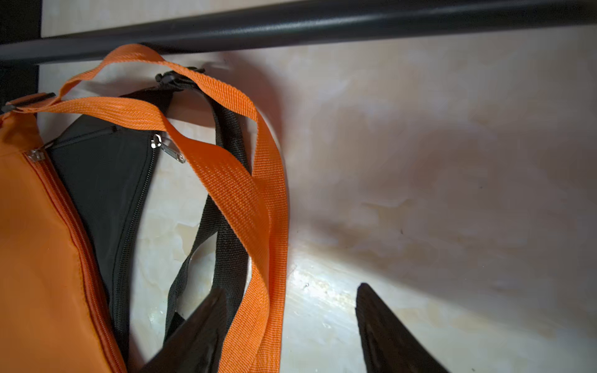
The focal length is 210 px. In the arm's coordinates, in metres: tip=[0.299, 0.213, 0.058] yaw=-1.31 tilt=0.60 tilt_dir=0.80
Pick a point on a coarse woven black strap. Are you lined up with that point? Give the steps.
Coarse woven black strap: at (231, 253)
Where the gripper would land, going straight down: (315, 263)
Error right in the picture ≈ -0.060 m
Error up in the picture ≈ 0.003 m
Picture right, in the arm's axes = (cos(yaw), sin(yaw)) = (cos(-1.31), sin(-1.31)) = (0.258, -0.966)
Picture up, in the arm's axes = (-sin(yaw), cos(yaw)) = (0.966, 0.258)
Move = error right × picture right + error up × picture up = -0.060 × (0.258, -0.966) + 0.003 × (0.966, 0.258) = (-0.013, 0.059) m
Target = tip + move = (0.299, 0.213) + (-0.013, 0.059) = (0.286, 0.272) m
Distance to move = √((-0.013)² + 0.059²) = 0.060 m
Lined up (within 0.02 m)? 0.060 ≥ 0.02, so no
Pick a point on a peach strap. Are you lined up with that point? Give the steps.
Peach strap: at (249, 197)
Where the gripper would land, going straight down: (315, 263)
Error right in the picture ≈ -0.030 m
Error up in the picture ≈ 0.041 m
Picture right, in the arm's axes = (cos(yaw), sin(yaw)) = (cos(-1.31), sin(-1.31)) = (0.258, -0.966)
Picture up, in the arm's axes = (-sin(yaw), cos(yaw)) = (0.966, 0.258)
Move = error right × picture right + error up × picture up = -0.030 × (0.258, -0.966) + 0.041 × (0.966, 0.258) = (0.032, 0.040) m
Target = tip + move = (0.299, 0.213) + (0.032, 0.040) = (0.331, 0.253) m
Distance to move = √(0.032² + 0.040²) = 0.051 m
Lined up (within 0.02 m)? 0.051 ≥ 0.02, so no
